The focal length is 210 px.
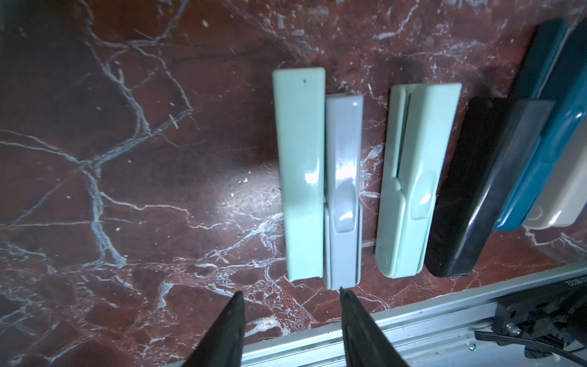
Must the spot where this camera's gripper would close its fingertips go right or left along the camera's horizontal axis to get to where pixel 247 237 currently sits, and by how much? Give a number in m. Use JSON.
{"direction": "left", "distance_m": 0.038}

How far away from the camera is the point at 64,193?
143 mm

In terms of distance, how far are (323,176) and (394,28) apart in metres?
0.101

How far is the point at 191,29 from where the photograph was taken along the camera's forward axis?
120 millimetres

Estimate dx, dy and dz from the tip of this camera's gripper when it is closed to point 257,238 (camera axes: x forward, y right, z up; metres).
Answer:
(0.079, -0.030, 0.006)

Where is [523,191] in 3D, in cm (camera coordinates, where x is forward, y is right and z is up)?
(15.1, 17.0, -0.6)

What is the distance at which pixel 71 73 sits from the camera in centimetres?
12.1

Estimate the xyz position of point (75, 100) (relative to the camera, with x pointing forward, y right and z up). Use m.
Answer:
(0.125, -0.133, 0.047)

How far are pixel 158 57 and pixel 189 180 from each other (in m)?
0.074

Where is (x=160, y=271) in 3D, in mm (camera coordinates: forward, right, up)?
(173, -111, -70)

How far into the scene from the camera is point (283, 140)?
0.380 ft

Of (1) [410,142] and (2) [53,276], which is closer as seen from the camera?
(1) [410,142]

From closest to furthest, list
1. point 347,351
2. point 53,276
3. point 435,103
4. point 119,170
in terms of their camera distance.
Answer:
point 347,351
point 435,103
point 119,170
point 53,276

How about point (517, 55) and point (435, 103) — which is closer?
point (435, 103)

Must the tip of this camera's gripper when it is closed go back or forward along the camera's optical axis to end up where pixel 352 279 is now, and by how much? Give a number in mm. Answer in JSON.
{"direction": "forward", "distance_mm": 66}

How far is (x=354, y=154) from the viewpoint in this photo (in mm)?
122

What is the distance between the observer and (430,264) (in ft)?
0.607

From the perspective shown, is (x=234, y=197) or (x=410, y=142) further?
(x=234, y=197)

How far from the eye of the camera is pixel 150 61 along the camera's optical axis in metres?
0.123

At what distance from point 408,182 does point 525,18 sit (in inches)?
5.25

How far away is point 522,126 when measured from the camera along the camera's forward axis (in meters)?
0.127

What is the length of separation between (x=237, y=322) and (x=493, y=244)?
0.862 feet

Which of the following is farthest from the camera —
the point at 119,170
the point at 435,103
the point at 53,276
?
the point at 53,276

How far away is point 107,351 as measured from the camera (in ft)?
0.644

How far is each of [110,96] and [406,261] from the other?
0.231m

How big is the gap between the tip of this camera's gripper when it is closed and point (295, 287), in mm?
111

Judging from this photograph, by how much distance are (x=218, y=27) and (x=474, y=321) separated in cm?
37.9
